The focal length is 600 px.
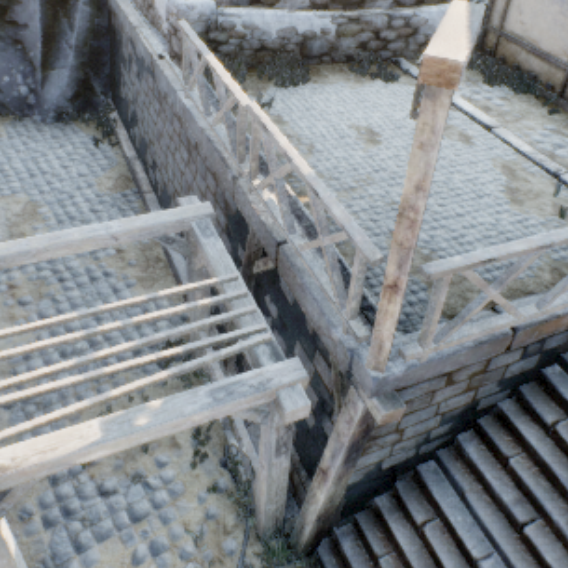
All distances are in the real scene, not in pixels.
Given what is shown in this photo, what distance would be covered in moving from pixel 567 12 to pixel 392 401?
7.62m

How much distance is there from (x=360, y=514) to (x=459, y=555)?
47.3 inches

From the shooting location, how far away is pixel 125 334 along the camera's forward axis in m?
10.1

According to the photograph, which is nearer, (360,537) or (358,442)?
(358,442)

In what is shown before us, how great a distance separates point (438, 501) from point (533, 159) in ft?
16.0

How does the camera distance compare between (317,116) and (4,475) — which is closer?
(4,475)

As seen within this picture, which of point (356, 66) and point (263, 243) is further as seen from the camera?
point (356, 66)

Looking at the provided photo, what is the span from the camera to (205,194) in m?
9.64

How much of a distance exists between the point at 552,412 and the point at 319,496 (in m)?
2.79

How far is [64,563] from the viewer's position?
295 inches

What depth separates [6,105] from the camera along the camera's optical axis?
15.2 metres

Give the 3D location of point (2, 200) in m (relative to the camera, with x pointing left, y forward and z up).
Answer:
(6.01, 12.61, 1.86)

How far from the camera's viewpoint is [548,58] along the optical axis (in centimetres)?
996

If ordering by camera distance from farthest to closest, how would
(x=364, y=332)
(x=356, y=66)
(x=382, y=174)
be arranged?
(x=356, y=66)
(x=382, y=174)
(x=364, y=332)

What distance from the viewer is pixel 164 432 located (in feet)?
17.8

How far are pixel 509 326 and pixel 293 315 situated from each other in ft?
8.20

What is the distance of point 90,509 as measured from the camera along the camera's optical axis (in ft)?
26.2

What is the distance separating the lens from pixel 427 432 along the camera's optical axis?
22.8ft

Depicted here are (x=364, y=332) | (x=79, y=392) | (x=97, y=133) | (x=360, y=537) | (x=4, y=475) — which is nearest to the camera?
(x=4, y=475)

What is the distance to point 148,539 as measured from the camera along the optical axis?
7756 millimetres

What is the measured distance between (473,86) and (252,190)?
5.39 metres

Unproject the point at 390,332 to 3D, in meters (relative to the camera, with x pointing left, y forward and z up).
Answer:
(-0.91, 5.20, -0.38)

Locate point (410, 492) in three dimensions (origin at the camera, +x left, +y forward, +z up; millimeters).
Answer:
(-1496, 7383, -2399)
